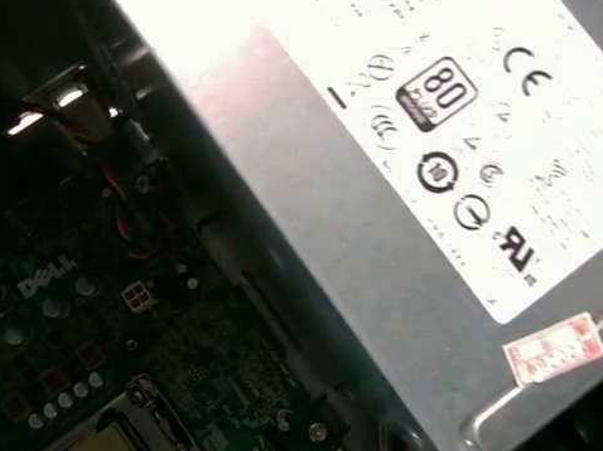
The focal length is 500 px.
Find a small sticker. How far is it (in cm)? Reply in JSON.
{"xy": [568, 344], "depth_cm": 7.7}
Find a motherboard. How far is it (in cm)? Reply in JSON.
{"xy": [77, 394], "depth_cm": 20.4}
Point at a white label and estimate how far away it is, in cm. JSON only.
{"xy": [485, 102], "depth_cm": 8.0}
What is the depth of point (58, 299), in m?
0.211
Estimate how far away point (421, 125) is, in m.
0.079
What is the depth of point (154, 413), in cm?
20.9
